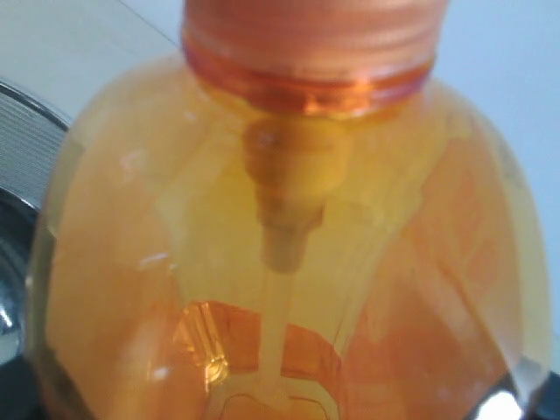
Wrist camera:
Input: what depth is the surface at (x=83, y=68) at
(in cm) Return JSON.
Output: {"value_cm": 36}
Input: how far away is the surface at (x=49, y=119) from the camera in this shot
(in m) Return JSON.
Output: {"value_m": 0.22}
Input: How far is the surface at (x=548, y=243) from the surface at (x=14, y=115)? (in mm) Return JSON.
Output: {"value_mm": 419}
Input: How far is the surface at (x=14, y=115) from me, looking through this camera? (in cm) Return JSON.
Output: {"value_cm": 21}
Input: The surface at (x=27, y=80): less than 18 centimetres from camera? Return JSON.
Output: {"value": false}
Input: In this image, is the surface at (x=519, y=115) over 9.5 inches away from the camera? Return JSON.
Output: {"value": true}
